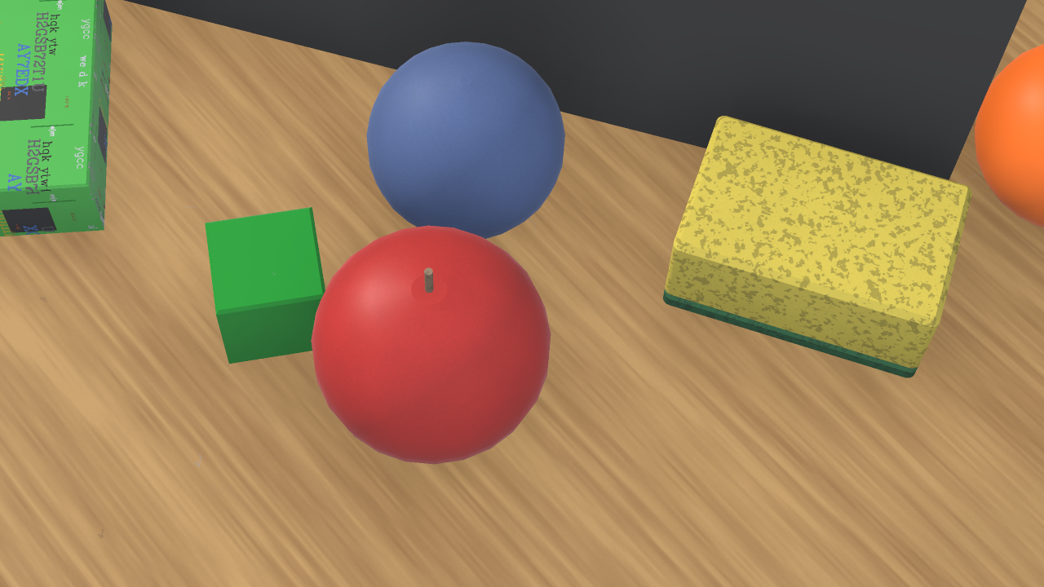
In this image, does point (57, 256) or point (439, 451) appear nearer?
point (439, 451)

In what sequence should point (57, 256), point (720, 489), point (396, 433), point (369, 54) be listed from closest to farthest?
point (396, 433) < point (720, 489) < point (57, 256) < point (369, 54)

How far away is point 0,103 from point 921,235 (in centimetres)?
31.3

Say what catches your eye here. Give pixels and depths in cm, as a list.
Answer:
- ball (466, 139): 53.9 cm

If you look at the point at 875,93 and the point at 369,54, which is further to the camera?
the point at 369,54

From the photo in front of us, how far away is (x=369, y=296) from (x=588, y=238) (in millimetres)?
115

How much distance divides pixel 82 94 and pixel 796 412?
266 mm

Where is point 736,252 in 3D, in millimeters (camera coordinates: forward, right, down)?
(547, 69, -13)

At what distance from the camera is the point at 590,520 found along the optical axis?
0.54 meters

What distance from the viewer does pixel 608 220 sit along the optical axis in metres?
0.60

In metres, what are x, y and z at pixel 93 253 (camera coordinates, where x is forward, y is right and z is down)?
(0.585, -0.148, -0.014)

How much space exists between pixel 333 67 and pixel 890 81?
0.20 m

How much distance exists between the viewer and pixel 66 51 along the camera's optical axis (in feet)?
1.95

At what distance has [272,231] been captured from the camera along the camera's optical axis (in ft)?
1.80

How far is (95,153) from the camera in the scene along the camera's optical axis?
58.3 cm

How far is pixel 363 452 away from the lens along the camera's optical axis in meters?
0.55

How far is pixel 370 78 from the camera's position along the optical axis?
626 mm

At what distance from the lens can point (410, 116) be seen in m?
0.54
